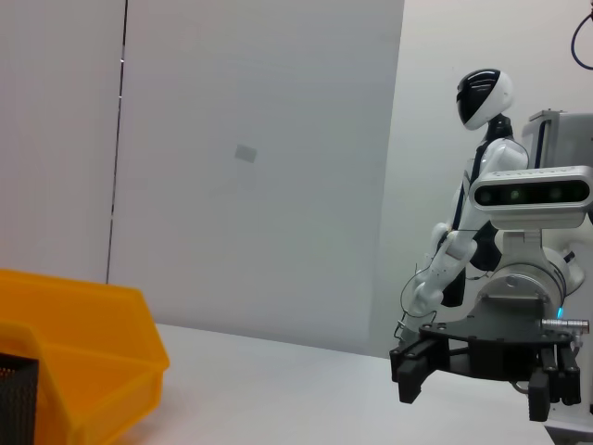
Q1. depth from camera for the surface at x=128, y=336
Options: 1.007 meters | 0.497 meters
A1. 0.497 meters

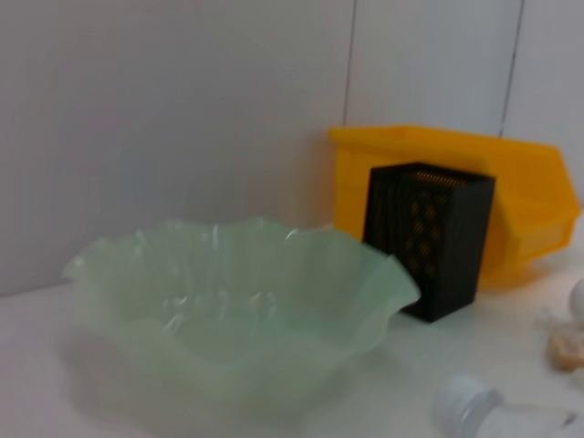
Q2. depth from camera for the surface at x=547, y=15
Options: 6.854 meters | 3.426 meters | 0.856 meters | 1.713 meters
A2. 0.856 meters

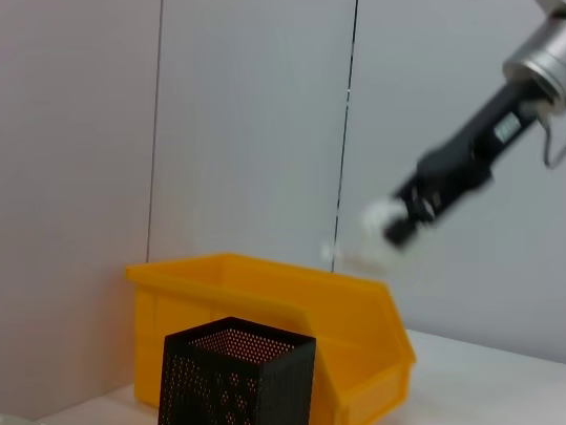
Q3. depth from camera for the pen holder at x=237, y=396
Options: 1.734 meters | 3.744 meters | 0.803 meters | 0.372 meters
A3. 0.372 meters

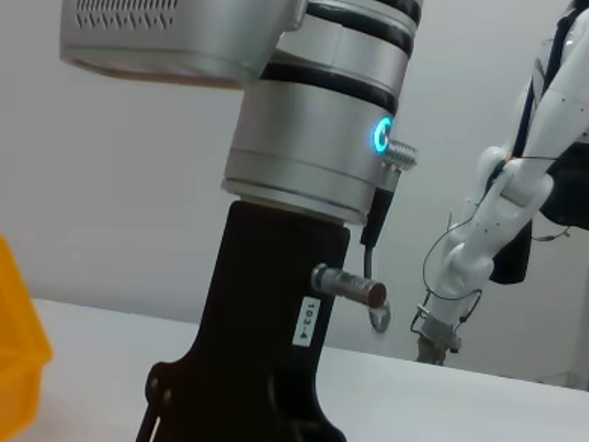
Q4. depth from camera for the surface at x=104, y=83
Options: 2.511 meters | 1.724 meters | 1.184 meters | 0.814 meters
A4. 0.814 meters

